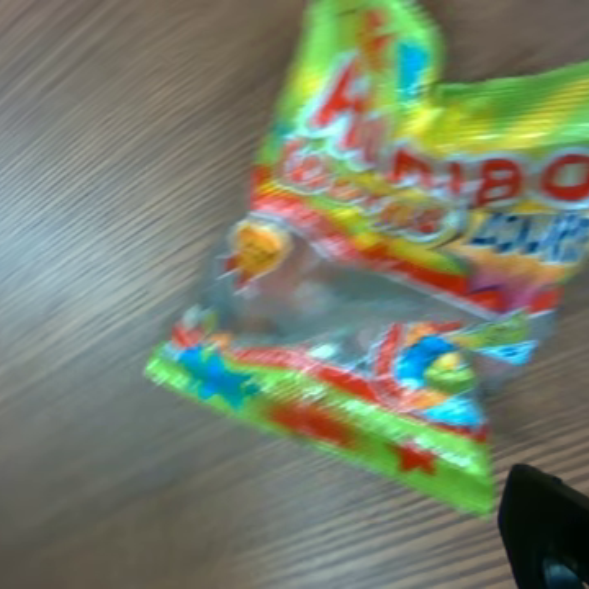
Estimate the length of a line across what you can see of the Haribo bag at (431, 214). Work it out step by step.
True size ≈ 12.4 cm
Edge pixels: (265, 140), (570, 277)
Apparent size = √((570 - 265)² + (277 - 140)²) = 334 px
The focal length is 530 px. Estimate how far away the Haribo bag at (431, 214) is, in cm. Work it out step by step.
Depth = focal length · true size / apparent size = 530 · 12.4 / 334 = 19.7 cm
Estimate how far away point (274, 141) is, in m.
0.20
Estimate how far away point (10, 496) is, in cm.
28.7
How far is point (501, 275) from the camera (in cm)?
19.6
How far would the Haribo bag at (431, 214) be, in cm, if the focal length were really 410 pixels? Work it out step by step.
Depth = focal length · true size / apparent size = 410 · 12.4 / 334 = 15.2 cm
